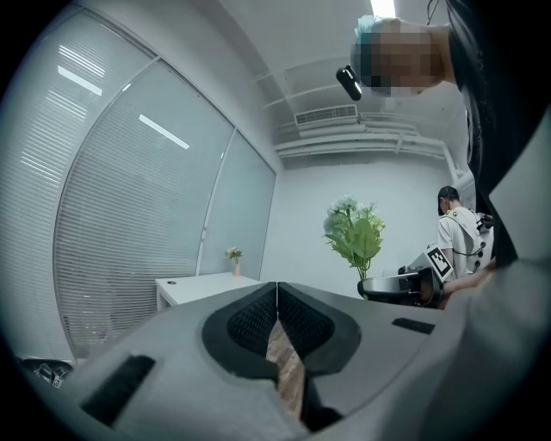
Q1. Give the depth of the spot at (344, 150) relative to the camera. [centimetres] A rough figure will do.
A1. 182 centimetres

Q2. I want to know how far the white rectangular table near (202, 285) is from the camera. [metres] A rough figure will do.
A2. 0.84 metres

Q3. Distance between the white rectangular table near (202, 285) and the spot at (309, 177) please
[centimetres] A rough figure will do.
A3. 214 centimetres

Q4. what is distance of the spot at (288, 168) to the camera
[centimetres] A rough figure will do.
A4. 238 centimetres

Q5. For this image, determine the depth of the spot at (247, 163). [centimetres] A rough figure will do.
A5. 156 centimetres

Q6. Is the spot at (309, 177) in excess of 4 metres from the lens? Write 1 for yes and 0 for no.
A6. 0

